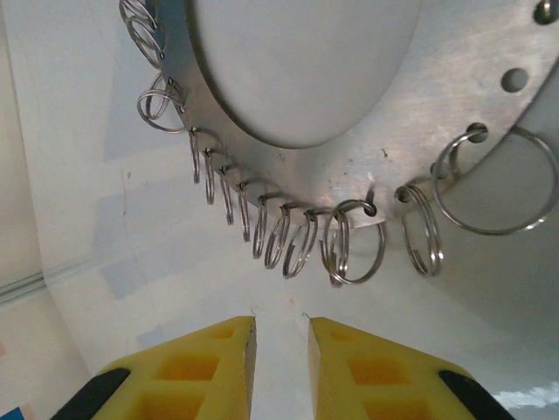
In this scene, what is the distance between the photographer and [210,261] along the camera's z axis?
18.4 centimetres

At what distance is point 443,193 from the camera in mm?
86

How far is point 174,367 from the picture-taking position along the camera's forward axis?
7.0 cm

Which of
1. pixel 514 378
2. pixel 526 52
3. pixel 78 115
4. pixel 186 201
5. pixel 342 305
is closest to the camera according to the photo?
pixel 526 52

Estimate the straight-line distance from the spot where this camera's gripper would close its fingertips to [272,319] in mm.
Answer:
67

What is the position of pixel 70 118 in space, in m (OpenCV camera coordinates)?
(-0.165, -0.073, 0.271)

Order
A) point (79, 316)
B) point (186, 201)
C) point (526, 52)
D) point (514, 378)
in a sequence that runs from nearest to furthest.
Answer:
point (526, 52) < point (514, 378) < point (186, 201) < point (79, 316)

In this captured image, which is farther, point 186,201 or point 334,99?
point 186,201

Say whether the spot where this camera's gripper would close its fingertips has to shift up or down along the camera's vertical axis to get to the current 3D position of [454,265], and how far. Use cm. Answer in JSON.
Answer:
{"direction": "up", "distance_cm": 1.9}

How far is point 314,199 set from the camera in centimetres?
11.6

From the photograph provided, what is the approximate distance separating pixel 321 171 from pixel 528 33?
6.0 centimetres

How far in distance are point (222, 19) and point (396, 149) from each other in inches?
3.08

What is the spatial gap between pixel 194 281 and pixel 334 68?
15.3 cm

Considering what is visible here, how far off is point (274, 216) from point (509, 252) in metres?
0.08

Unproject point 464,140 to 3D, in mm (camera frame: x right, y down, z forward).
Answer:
(42, -16, 77)

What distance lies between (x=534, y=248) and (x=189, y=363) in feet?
0.26

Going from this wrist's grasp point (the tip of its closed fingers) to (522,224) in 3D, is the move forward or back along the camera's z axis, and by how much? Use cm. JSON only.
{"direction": "back", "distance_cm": 1.8}

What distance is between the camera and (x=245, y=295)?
169 mm

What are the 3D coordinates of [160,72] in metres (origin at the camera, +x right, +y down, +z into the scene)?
(-0.053, -0.062, 0.154)

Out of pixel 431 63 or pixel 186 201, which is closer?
pixel 431 63

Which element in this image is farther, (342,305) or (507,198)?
(342,305)

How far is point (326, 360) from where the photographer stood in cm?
6.8

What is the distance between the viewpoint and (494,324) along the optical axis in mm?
87

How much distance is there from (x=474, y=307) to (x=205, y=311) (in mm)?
157

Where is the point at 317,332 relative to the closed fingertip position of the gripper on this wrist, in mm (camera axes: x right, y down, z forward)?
(8, -5, -14)

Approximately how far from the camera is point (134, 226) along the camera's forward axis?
0.25m

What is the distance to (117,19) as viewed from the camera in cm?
17.1
